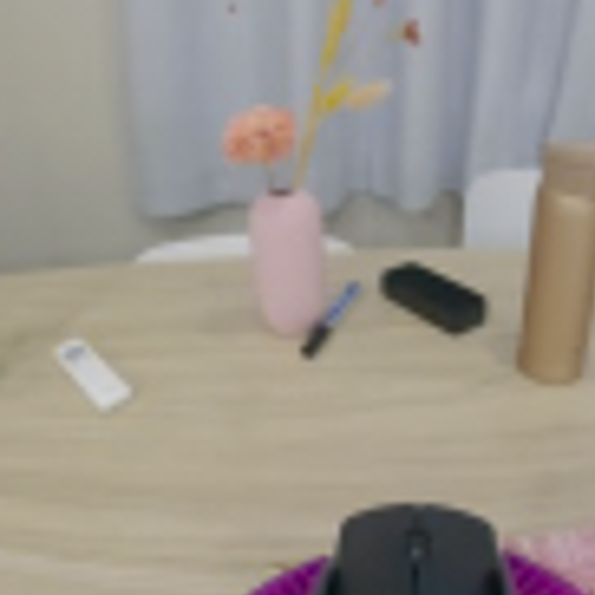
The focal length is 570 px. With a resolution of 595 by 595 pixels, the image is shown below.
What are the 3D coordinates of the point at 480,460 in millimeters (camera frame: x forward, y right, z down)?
(407, 137, 124)

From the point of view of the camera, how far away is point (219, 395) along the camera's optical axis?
1.699ft

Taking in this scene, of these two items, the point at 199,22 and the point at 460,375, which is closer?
the point at 460,375

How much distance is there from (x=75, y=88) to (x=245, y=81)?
0.389 meters

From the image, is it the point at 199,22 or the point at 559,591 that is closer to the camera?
the point at 559,591

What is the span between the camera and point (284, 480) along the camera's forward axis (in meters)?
0.413

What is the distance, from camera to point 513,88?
38.76 inches

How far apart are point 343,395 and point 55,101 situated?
99.9cm

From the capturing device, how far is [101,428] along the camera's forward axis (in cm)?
48.7

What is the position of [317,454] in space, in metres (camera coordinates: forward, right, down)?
(0.435, 0.013, 0.121)

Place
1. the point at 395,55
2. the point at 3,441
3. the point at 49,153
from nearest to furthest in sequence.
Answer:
the point at 3,441 < the point at 395,55 < the point at 49,153

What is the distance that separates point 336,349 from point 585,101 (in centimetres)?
81.0

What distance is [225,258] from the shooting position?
800mm

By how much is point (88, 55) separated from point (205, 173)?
37.8cm

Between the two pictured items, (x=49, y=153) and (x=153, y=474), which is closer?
(x=153, y=474)

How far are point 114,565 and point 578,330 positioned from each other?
1.377 feet

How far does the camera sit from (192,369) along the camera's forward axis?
1.835ft

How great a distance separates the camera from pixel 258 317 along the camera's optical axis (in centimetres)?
64.0

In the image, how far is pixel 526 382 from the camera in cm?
48.9

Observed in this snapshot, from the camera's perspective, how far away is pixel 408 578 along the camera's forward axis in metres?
0.120

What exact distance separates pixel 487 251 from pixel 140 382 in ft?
1.595

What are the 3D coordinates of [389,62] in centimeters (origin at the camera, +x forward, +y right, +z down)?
(100.4, 15.3, -44.4)

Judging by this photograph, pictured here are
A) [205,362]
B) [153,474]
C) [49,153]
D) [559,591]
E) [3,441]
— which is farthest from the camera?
[49,153]
